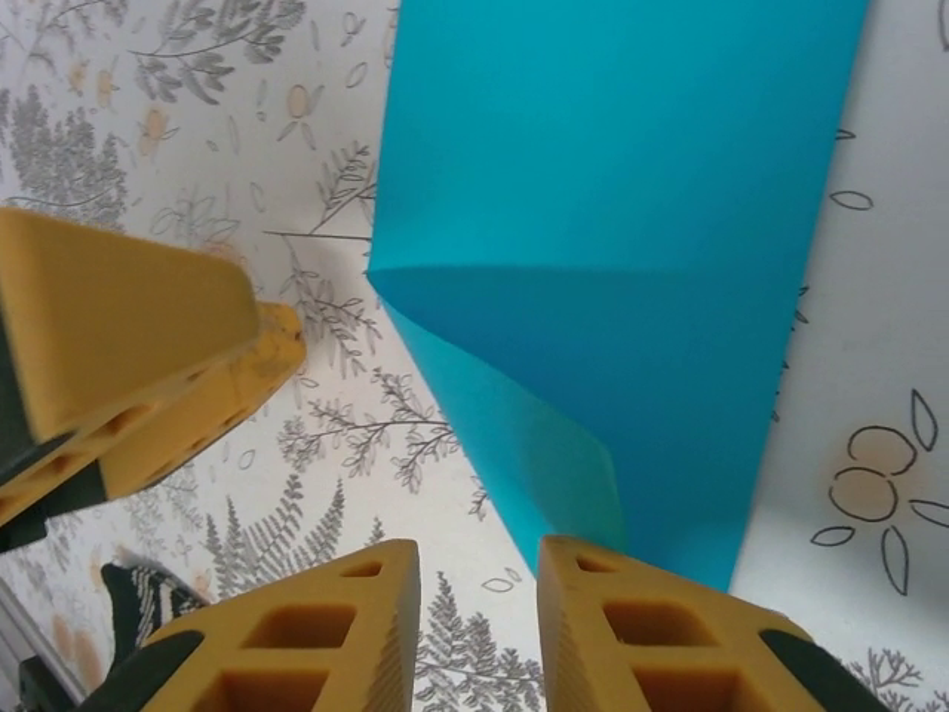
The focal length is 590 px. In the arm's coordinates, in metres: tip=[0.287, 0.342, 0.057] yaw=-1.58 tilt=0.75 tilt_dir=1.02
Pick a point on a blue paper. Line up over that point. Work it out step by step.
Blue paper: pixel (604, 166)
Where the gripper would land: (594, 501)
Offset right in the picture ~ 0.001 m
Offset up in the picture ~ 0.069 m
Picture right, in the arm's axes = (cos(yaw), sin(yaw)) = (cos(-1.58), sin(-1.58)) = (-0.009, -1.000)
Picture up, in the arm's axes = (-sin(yaw), cos(yaw)) = (1.000, -0.009)
Move = offset right * picture right + offset up * picture up = 0.001 * (-0.009, -1.000) + 0.069 * (1.000, -0.009) = (0.069, -0.002) m
Target = tip + move = (0.287, 0.342) + (0.069, -0.002) = (0.356, 0.340) m
Length of the move = sqrt(0.069**2 + (-0.002)**2) = 0.069 m
Already lined up (within 0.02 m)? 0.069 >= 0.02, so no
